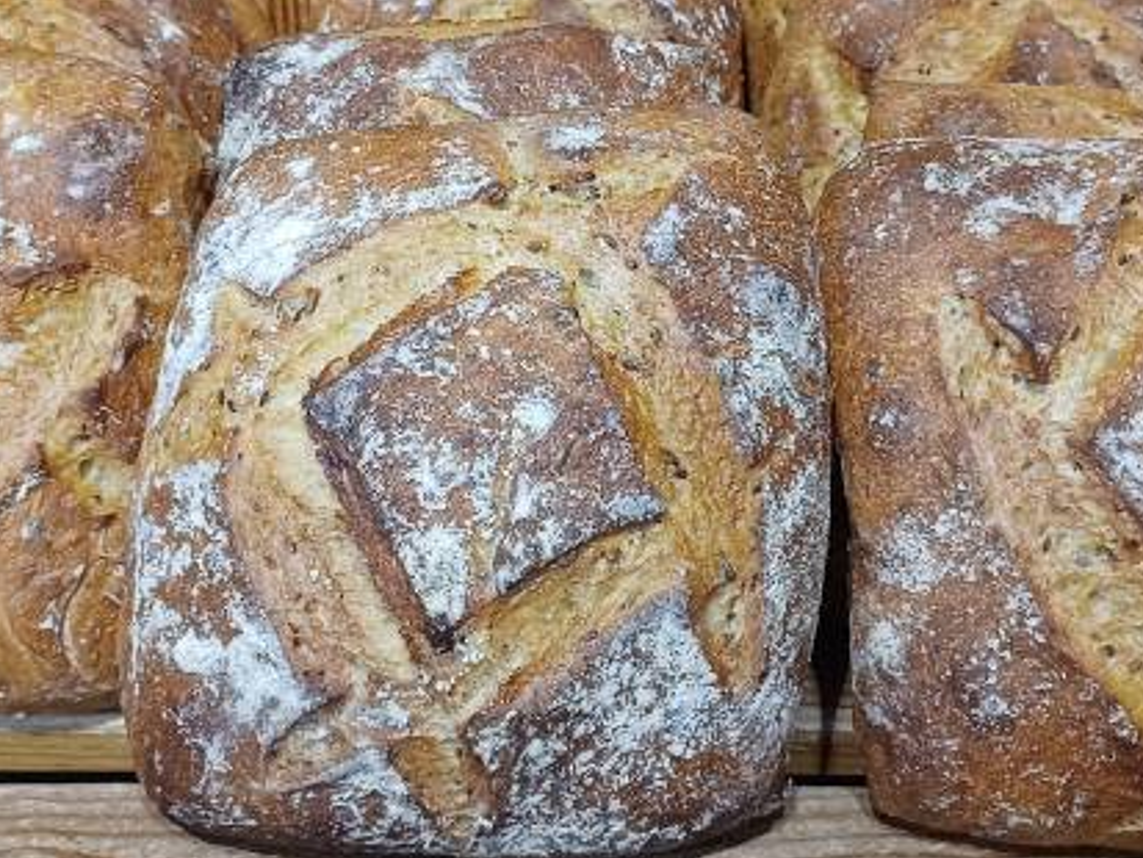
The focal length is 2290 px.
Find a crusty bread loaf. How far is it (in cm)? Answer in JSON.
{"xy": [482, 491], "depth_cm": 66.1}
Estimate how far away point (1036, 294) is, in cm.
69.4
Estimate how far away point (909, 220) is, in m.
0.72
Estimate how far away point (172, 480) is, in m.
0.69
